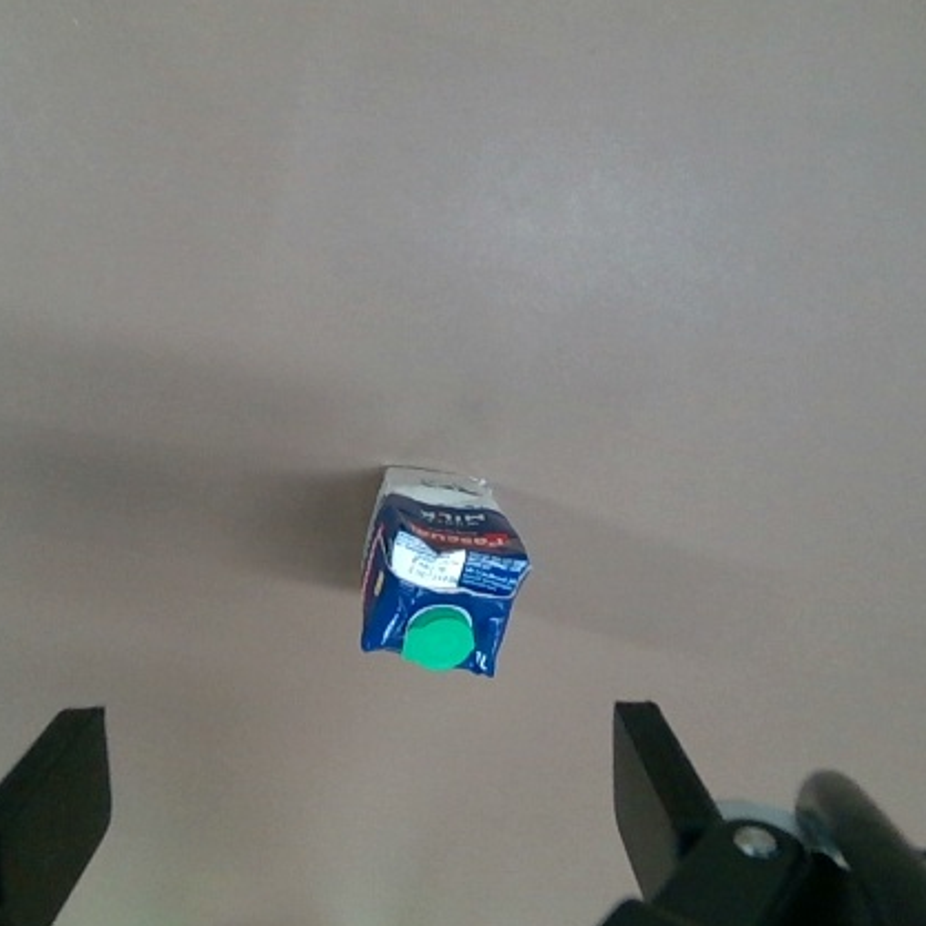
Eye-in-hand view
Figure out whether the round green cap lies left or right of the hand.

I'm going with right.

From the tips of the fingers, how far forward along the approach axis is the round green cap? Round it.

Still 24 cm.

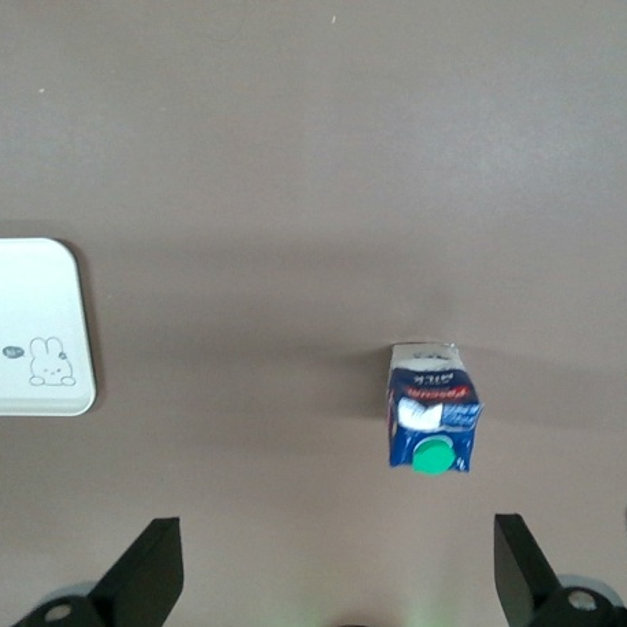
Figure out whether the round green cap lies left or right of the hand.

I'm going with right.

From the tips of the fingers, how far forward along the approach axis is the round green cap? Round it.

Still 26 cm.

